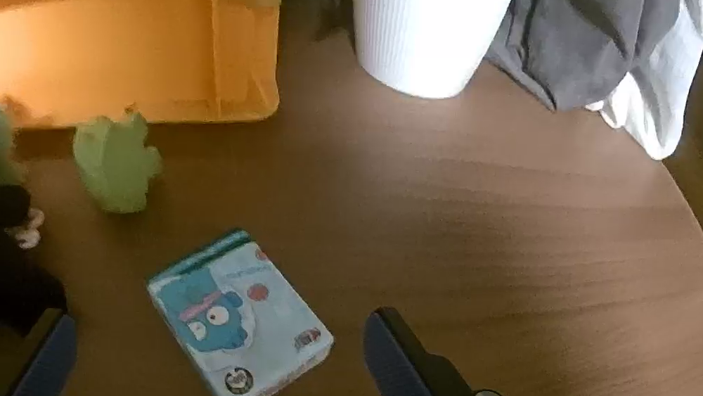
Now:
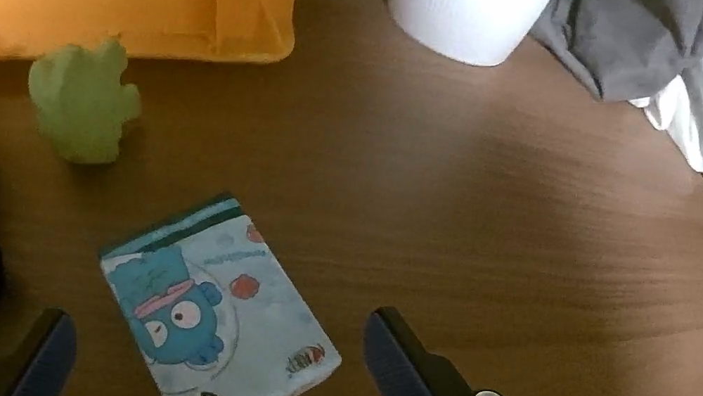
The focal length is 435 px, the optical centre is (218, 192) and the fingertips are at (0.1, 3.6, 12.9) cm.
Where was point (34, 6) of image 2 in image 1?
[60, 83]
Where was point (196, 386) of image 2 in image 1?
[230, 364]
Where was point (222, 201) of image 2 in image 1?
[235, 233]
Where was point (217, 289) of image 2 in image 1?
[238, 295]
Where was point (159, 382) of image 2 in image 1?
[202, 365]
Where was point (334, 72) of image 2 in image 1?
[316, 119]
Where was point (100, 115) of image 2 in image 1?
[132, 173]
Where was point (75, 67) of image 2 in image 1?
[112, 138]
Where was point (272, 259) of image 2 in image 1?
[276, 271]
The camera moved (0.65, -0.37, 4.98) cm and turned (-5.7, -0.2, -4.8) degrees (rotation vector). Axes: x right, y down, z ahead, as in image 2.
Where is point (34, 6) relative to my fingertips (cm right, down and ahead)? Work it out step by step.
Same point in image 1: (60, 83)
Lens distortion: too large to triangulate
Depth by eye: about 20.7 cm
Right of the camera: about -10.1 cm
Down from the camera: about -10.2 cm
Offset = (right, down, depth) - fingertips = (-10.1, -10.2, 20.7) - (0.1, 3.6, 12.9) = (-10.2, -13.8, 7.8) cm
Would the fingertips close on that exact spot? no
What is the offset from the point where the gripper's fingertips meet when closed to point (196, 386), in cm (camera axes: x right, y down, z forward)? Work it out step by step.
Same point in image 1: (230, 364)
Lens distortion: large, but it has little effect on this depth
Corrected for the turn = (230, 364) rotated by (5.7, 0.2, 4.8) degrees = (219, 316)
Disparity in y = 316 - 386 = -70 px
Pixels from centre = 316 - 192 = 124 px
Depth = (focal length * move down - pixels from centre * move ahead) / disparity = (435 * (-0.37) - 124 * 4.98) / (-70) = (-160.95 - 617.52) / (-70) = -778.47 / (-70) = 11.1 cm
Right of the camera: about -0.6 cm
Down from the camera: about 5.3 cm
Offset = (right, down, depth) - fingertips = (-0.6, 5.3, 11.1) - (0.1, 3.6, 12.9) = (-0.7, 1.7, -1.8) cm
Would the fingertips close on that exact spot? maybe
